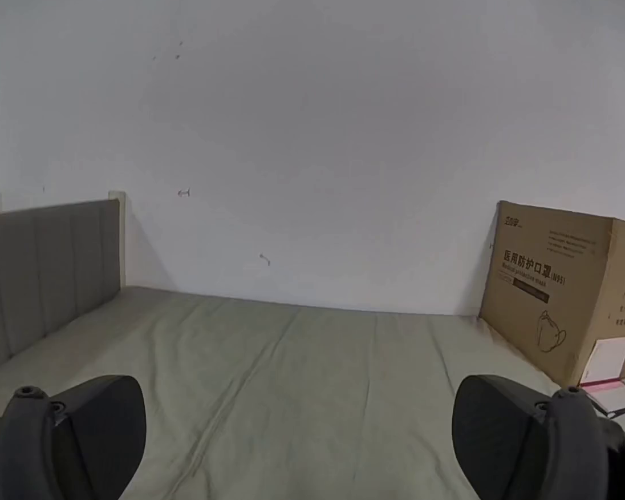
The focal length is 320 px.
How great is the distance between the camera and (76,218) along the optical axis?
0.815 metres

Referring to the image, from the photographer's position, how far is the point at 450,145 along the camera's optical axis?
1.142 metres

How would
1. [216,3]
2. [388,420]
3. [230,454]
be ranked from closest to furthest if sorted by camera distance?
[230,454] → [388,420] → [216,3]

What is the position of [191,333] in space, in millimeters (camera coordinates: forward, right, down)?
(880, -347, 245)

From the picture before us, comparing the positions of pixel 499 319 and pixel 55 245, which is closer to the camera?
pixel 55 245

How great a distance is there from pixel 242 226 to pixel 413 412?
0.851 meters

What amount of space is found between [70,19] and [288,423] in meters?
1.795

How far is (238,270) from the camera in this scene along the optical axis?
3.976 ft

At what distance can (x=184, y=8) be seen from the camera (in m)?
0.992

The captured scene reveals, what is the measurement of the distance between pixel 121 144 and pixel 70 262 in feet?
1.803

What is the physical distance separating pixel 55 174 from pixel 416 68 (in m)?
1.575

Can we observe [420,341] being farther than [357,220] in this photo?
No

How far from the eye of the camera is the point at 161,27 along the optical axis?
1.005m

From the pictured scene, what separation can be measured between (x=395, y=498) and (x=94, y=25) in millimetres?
1837

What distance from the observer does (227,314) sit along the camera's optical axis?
1.056m

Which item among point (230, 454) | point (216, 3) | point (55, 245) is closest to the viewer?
point (230, 454)

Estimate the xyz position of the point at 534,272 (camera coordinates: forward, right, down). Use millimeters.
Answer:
(947, 760, 84)

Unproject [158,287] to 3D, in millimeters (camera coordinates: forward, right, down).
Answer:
(1220, -626, 157)

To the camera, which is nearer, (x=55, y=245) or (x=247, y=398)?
(x=247, y=398)

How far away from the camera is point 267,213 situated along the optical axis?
117.3 centimetres

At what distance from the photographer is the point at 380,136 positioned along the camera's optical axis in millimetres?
1130

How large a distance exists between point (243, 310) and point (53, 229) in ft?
2.196

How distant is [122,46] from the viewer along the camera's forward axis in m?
1.010
